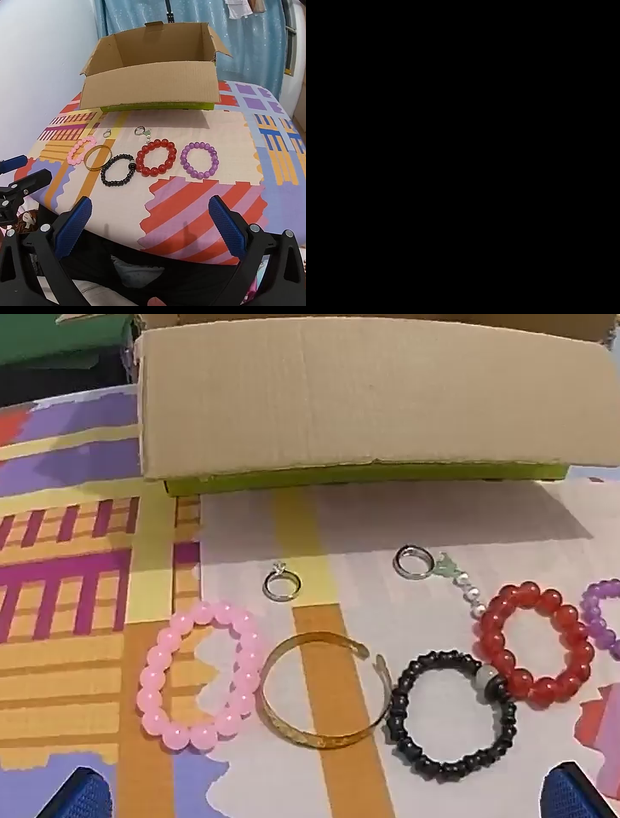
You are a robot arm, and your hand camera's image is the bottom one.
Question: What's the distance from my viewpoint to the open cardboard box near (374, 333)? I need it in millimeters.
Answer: That's 278 mm.

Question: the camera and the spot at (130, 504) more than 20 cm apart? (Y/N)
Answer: Y

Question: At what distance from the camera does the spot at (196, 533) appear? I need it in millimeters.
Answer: Close to 320 mm.

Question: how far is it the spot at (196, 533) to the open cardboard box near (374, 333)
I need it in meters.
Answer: I get 0.160 m.

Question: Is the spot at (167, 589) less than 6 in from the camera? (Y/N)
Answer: N

